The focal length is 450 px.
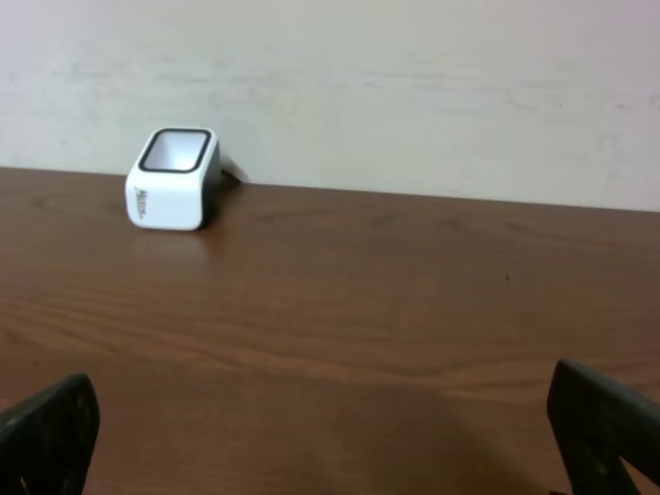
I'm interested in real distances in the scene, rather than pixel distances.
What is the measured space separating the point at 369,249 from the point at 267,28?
29.1cm

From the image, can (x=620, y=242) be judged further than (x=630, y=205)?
No

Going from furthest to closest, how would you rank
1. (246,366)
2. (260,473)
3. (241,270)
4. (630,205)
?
(630,205)
(241,270)
(246,366)
(260,473)

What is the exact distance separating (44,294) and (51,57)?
0.360 metres

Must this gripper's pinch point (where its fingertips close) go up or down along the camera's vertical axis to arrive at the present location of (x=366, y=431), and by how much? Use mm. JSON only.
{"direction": "down", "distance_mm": 83}

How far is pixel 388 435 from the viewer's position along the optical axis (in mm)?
283

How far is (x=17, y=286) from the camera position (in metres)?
0.404

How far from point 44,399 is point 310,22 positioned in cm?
52.5

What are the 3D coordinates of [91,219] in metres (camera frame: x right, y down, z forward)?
(-0.285, -0.034, 0.521)

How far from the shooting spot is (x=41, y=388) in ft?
0.996

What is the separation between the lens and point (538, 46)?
502 millimetres

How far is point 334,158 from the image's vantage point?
0.593m

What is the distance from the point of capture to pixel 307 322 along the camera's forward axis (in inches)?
14.70

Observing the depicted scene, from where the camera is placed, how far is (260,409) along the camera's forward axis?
0.297 meters

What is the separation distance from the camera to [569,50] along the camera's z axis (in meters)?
0.501

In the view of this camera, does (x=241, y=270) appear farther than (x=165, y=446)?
Yes

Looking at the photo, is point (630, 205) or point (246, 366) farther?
point (630, 205)

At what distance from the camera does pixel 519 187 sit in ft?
1.913

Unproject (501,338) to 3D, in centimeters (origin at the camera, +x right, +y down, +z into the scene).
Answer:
(13.8, 7.4, 36.4)

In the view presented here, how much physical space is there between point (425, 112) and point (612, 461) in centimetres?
51.5

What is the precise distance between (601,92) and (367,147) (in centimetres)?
27.4

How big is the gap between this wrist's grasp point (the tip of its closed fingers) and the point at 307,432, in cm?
20.5

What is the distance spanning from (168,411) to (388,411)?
14.6 cm

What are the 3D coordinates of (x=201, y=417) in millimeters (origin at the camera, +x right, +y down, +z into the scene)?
(-85, 112, 290)

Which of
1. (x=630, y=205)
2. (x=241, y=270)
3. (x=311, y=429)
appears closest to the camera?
(x=311, y=429)

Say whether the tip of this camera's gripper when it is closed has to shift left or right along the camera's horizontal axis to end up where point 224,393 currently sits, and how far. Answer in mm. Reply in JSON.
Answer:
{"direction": "left", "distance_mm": 69}

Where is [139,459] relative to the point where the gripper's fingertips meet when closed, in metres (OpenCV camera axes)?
(-0.110, 0.093, 0.166)
